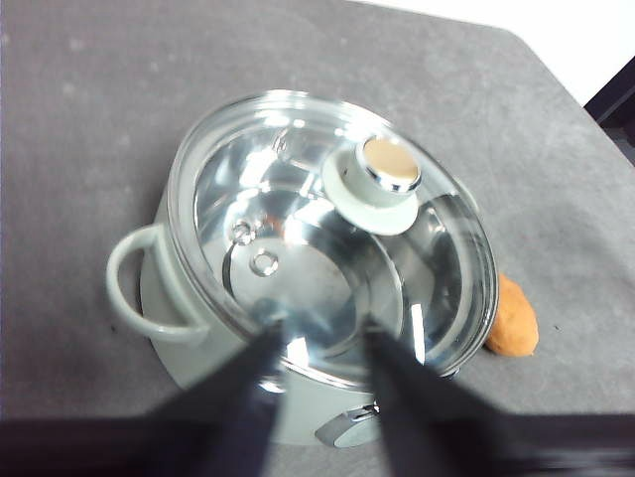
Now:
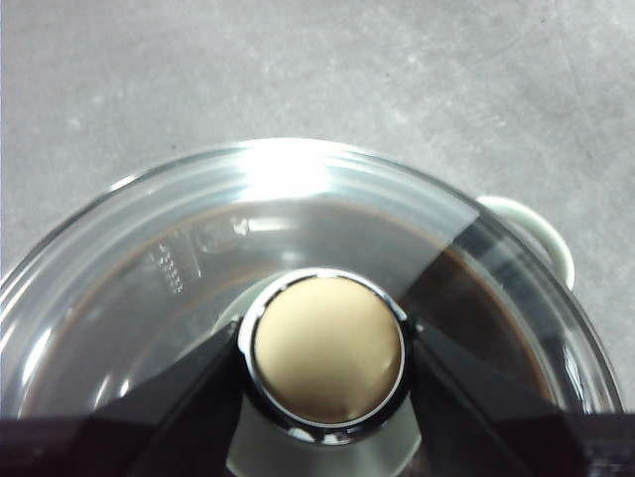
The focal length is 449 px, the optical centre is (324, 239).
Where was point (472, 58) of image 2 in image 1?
[429, 120]
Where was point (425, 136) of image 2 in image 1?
hidden
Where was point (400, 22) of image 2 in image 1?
[386, 82]
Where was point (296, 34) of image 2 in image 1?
[316, 64]
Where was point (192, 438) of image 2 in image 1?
on the gripper
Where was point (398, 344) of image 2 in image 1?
moved
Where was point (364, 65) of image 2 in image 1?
[359, 100]
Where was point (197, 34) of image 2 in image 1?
[247, 39]
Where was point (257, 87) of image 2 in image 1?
[285, 88]
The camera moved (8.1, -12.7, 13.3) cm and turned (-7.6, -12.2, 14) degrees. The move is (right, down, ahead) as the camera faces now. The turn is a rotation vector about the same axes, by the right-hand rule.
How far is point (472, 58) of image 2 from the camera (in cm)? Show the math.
Same point in image 1: (429, 120)
Lens distortion: small
Corrected for the turn = (429, 120) rotated by (7.6, 12.2, -14) degrees = (499, 5)
Shift in y = 5 - 58 = -53 px
Pixels from centre = 5 - 239 = -234 px
Depth = (focal length * move down - pixels from centre * move ahead) / shift = (449 * (-12.7) - (-234) * 13.3) / (-53) = (-5702.3 - (-3112.2)) / (-53) = -2590.1 / (-53) = 48.9 cm
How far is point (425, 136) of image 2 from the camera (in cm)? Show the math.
Same point in image 1: hidden, so can't triangulate
Depth ≈ 42.6 cm
